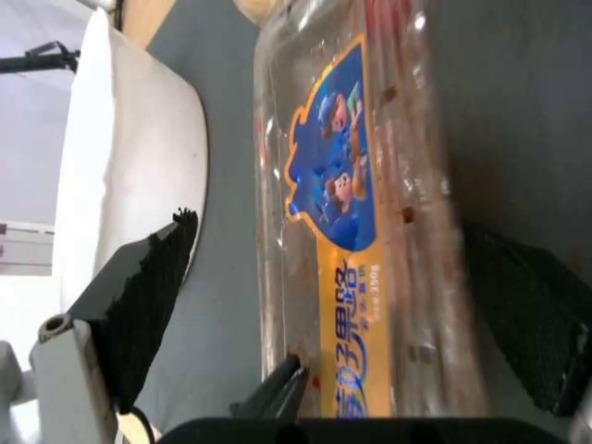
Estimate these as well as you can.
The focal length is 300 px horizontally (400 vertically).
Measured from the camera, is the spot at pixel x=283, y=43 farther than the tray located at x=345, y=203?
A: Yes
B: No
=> A: Yes
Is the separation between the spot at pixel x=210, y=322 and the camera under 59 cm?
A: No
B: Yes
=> B: Yes
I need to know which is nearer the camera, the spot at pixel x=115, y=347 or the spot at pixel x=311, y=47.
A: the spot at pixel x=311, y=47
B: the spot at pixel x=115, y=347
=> B: the spot at pixel x=115, y=347
